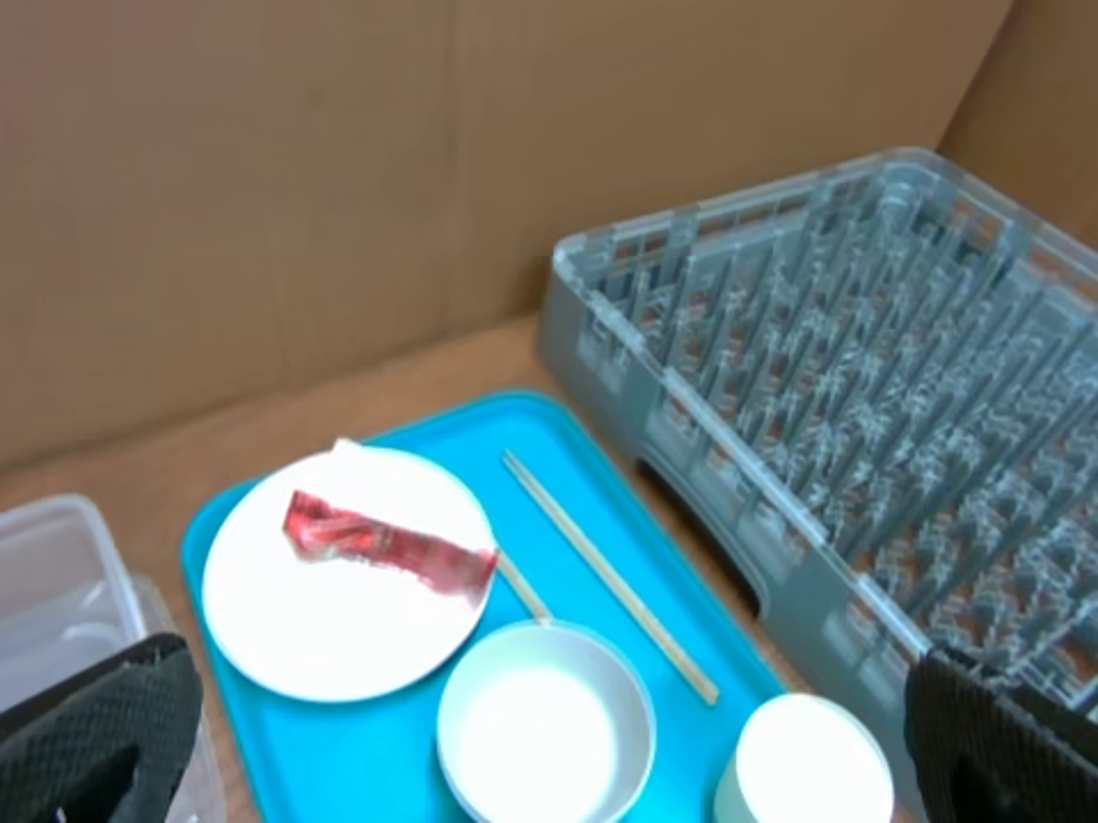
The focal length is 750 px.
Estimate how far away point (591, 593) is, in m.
0.521
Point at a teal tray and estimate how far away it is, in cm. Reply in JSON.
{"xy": [337, 757], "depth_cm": 43.0}
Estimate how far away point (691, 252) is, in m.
0.716
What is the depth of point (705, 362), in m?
0.667
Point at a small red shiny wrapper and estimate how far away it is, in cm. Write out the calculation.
Pixel: (332, 533)
Edges: (287, 520), (486, 580)
Size in the image = √((486 − 287)² + (580 − 520)²) = 208 px
Real size ≈ 13.0 cm
Distance = focal length × real size / size in the image = 750 × 13.0 / 208 = 46.9 cm
